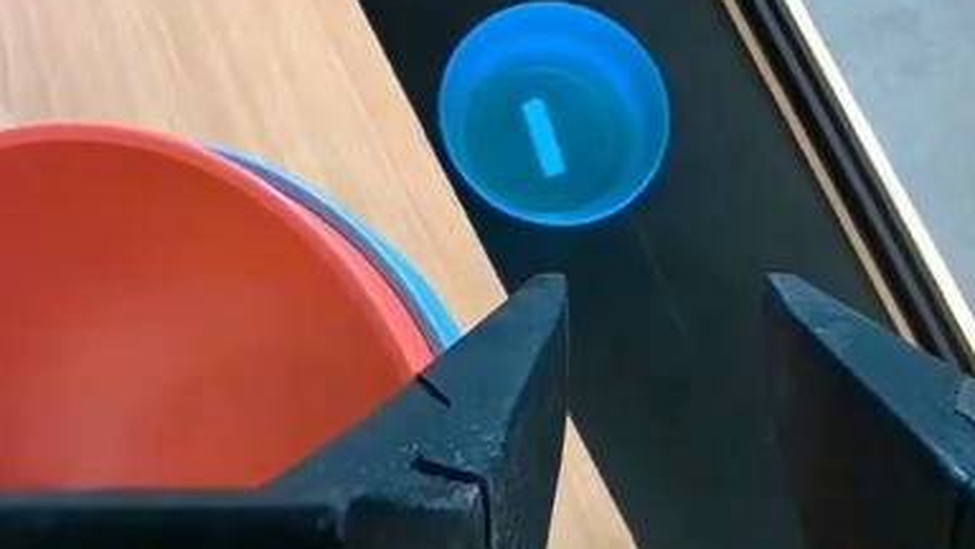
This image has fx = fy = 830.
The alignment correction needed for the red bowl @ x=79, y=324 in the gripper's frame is 5.1 inches to the left and 1.5 inches down.
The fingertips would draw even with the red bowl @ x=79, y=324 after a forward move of 2.6 inches.
